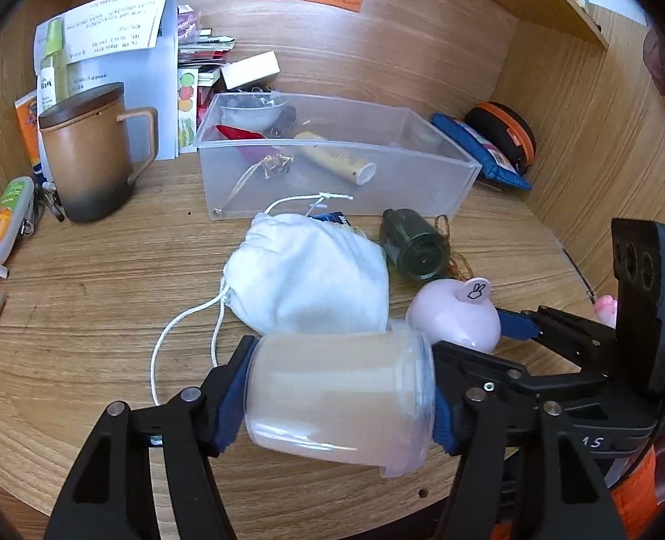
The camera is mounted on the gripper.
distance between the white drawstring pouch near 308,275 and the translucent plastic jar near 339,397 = 7.6 cm
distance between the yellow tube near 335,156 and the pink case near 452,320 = 14.3 cm
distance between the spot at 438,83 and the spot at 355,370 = 52.4 cm
